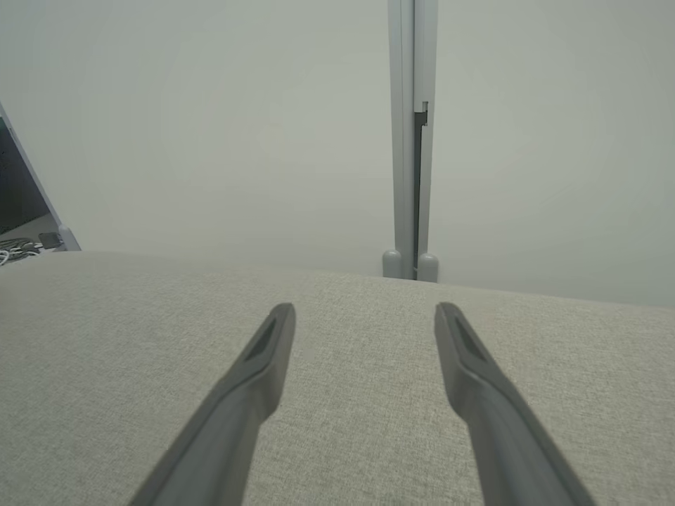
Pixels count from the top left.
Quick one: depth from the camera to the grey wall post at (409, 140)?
599 millimetres

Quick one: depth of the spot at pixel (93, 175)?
904 millimetres

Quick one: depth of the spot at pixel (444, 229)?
637 millimetres

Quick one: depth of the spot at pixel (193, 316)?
326 millimetres

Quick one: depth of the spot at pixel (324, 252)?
764 millimetres

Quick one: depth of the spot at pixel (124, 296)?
379 millimetres

